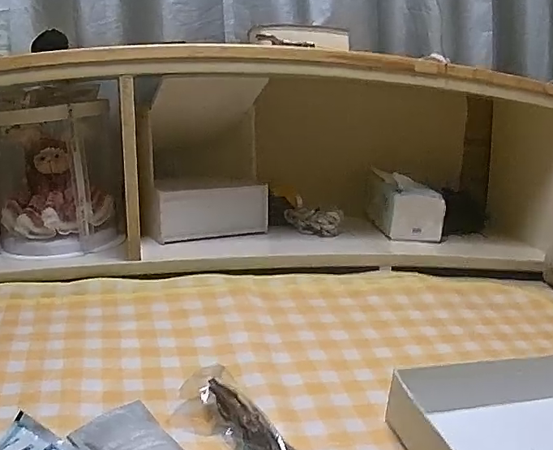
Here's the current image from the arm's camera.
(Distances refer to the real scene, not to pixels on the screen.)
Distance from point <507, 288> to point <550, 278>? 4.6 in
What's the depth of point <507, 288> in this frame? 33.9 in
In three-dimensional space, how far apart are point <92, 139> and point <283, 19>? 18.0 in
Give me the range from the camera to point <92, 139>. 31.7 in
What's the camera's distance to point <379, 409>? 21.7 in
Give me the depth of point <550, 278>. 36.2 in
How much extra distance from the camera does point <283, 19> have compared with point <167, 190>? 7.6 in
